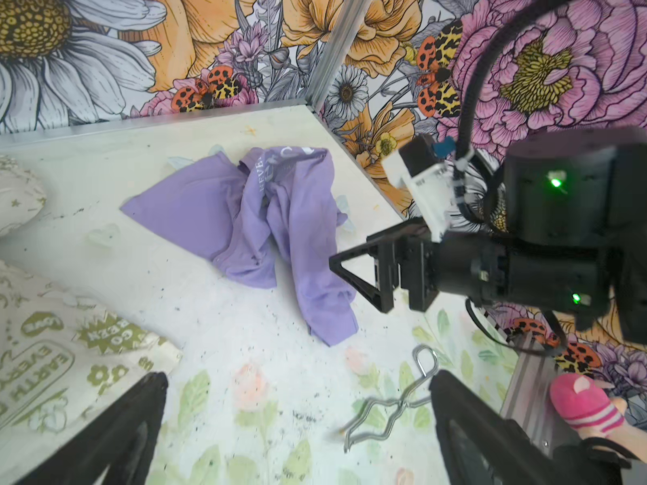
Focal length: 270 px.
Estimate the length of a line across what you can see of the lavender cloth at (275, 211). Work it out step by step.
Physical span ≈ 21.2 cm
Edges: (232, 279), (316, 148)
Span in pixels = sqrt((316 - 232)^2 + (279 - 148)^2) = 156 px
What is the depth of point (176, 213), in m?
0.409
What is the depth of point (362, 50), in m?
0.632
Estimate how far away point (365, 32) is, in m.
0.615
